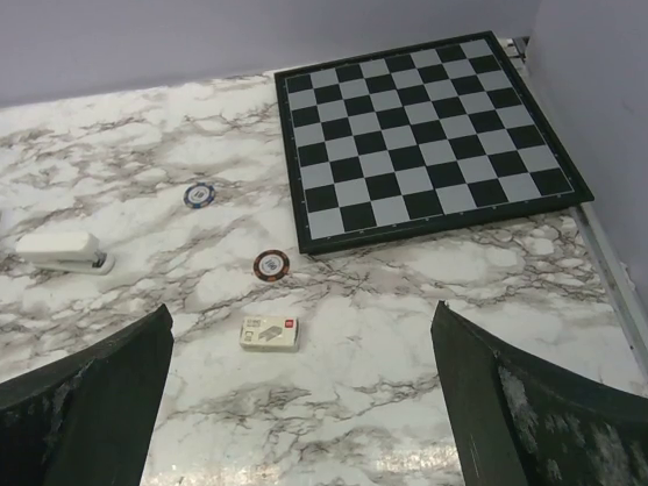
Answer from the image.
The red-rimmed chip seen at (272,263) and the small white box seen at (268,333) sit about 9.1 cm from each other.
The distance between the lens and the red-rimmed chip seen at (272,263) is 50.2 cm.
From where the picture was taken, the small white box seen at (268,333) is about 43.8 cm away.
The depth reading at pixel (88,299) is 50.4 cm.
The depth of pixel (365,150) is 55.6 cm.
